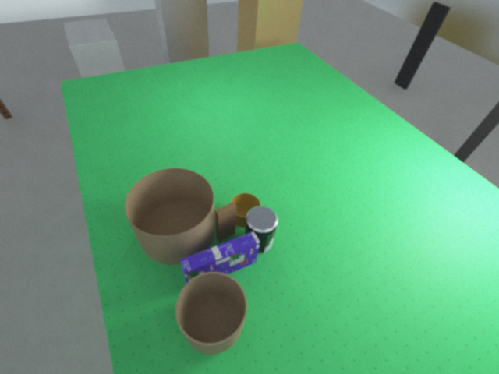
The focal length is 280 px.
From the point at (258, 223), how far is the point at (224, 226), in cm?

9.4

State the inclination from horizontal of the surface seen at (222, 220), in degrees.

90

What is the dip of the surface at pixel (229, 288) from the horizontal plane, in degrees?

88

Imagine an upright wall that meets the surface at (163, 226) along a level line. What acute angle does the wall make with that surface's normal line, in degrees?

0

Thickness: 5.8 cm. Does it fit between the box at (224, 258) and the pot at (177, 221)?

No.

